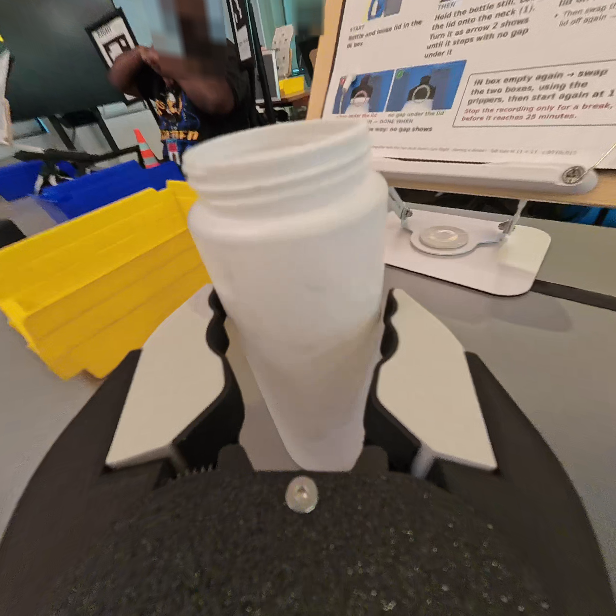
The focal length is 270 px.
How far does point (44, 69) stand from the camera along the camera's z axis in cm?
245.2

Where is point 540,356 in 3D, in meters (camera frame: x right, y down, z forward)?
(0.201, 0.042, 0.236)

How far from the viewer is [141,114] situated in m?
3.92

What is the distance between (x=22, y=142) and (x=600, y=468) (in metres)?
5.24

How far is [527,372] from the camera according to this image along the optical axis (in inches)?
8.93

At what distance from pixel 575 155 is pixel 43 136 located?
517.2 centimetres

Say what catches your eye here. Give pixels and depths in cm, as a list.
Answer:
- white stand (470,258): 34.6 cm
- grey bench (557,369): 22.6 cm
- yellow bin (99,282): 24.7 cm
- instruction sheet (488,74): 22.3 cm
- bottle (290,282): 8.2 cm

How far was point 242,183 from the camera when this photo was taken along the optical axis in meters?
0.07

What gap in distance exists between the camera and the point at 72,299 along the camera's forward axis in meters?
0.23

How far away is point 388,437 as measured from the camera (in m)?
0.07

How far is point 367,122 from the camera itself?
28.1cm

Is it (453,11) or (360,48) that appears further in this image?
(360,48)

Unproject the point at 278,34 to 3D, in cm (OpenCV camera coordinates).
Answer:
(-31.2, -281.8, 276.5)

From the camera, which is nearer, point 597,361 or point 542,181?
point 542,181

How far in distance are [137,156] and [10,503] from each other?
4573 mm

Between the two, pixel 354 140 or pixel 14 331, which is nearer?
pixel 354 140

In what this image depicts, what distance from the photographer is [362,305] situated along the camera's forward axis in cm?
10.0

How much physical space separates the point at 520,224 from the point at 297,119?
3.62 meters
